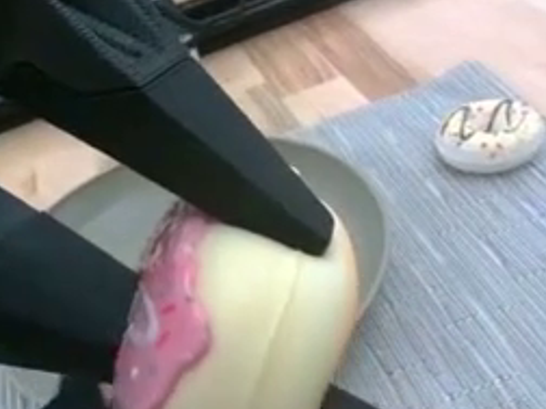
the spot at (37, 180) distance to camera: 0.469 meters.
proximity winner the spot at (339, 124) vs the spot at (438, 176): The spot at (438, 176).
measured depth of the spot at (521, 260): 0.331 meters.
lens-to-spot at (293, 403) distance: 0.091 meters.
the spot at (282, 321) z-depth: 0.093 meters.
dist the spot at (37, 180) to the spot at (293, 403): 0.415 meters.
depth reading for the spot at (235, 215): 0.101 meters.
